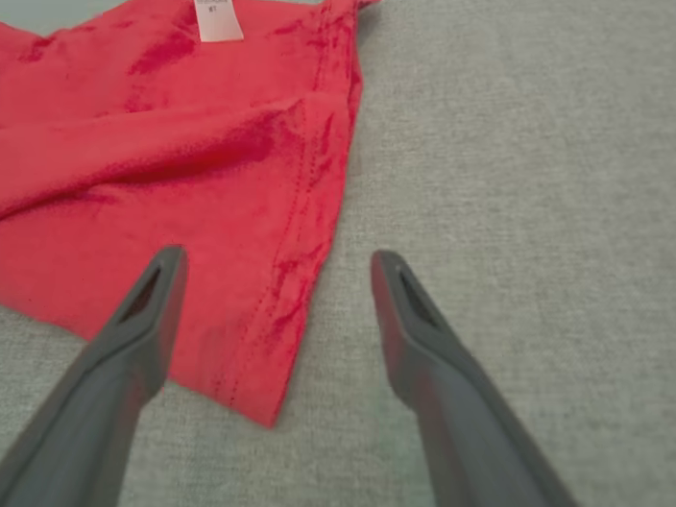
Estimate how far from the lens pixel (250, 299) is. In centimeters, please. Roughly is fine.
15 cm.
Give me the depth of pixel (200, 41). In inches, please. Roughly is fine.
9 in.
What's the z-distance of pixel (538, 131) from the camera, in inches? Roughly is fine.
7 in.
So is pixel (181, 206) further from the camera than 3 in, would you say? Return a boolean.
True
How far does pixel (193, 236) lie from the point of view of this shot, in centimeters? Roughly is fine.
16 cm.
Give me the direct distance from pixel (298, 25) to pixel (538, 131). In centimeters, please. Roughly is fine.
12 cm.
